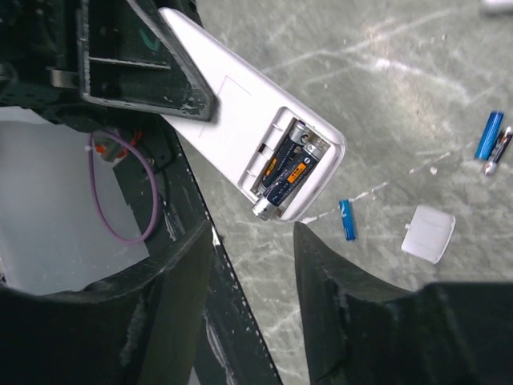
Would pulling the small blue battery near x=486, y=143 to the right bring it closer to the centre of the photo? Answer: No
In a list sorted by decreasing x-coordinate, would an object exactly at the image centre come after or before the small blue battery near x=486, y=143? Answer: After
